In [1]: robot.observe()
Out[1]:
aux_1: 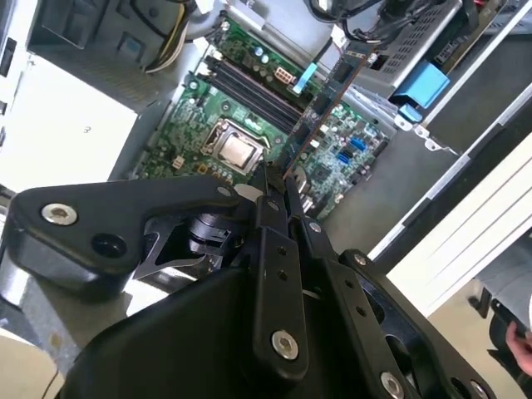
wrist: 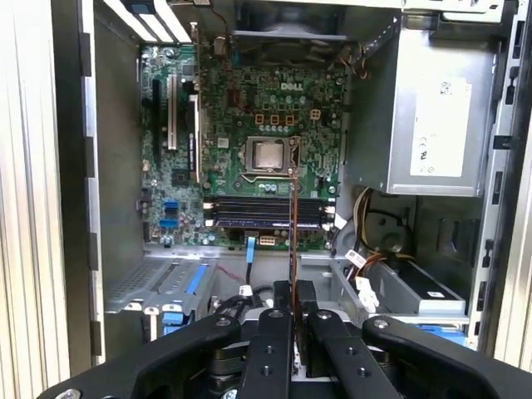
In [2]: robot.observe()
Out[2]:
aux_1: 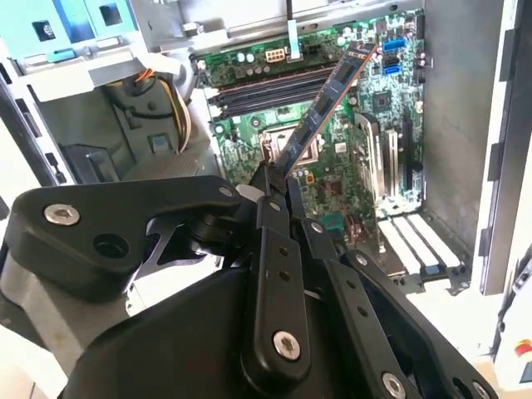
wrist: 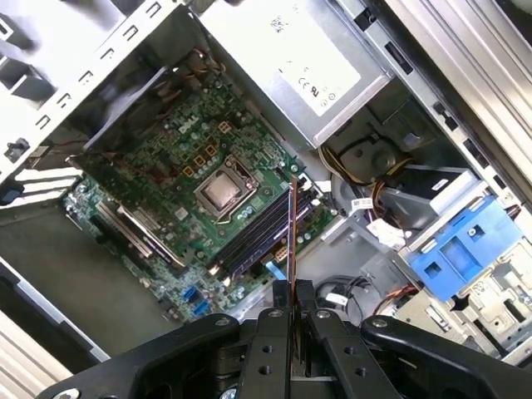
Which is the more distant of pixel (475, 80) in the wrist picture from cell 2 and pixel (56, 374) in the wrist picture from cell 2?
Of pixel (475, 80) in the wrist picture from cell 2 and pixel (56, 374) in the wrist picture from cell 2, the one sitting further away is pixel (56, 374) in the wrist picture from cell 2.
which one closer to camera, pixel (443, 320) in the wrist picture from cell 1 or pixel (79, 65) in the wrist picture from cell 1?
Between pixel (443, 320) in the wrist picture from cell 1 and pixel (79, 65) in the wrist picture from cell 1, the one that comes first in depth is pixel (79, 65) in the wrist picture from cell 1.
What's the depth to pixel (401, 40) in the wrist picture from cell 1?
Seen from the camera, pixel (401, 40) in the wrist picture from cell 1 lies at a depth of 25.3cm.
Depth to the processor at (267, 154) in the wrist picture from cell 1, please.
The processor at (267, 154) in the wrist picture from cell 1 is at a depth of 40.2cm.
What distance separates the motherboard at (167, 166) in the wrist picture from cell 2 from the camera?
From where the picture was taken, the motherboard at (167, 166) in the wrist picture from cell 2 is about 39.3cm away.
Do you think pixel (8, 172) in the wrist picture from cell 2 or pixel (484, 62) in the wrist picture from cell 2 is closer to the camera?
Looking at pixel (8, 172) in the wrist picture from cell 2 and pixel (484, 62) in the wrist picture from cell 2, what sits nearer the lens is pixel (8, 172) in the wrist picture from cell 2.
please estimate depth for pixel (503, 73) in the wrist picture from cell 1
The camera sees pixel (503, 73) in the wrist picture from cell 1 at a depth of 24.8cm.
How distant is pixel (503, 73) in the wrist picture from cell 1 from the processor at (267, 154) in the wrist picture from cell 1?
Between the processor at (267, 154) in the wrist picture from cell 1 and pixel (503, 73) in the wrist picture from cell 1, the distance is 23.9cm.
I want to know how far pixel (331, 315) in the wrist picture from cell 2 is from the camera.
The range from the camera to pixel (331, 315) in the wrist picture from cell 2 is 12.1cm.
